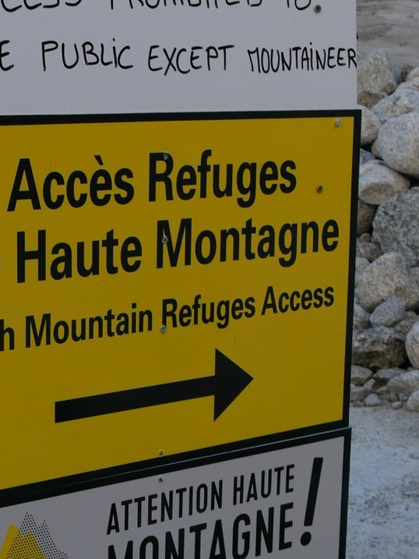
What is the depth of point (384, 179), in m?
6.629
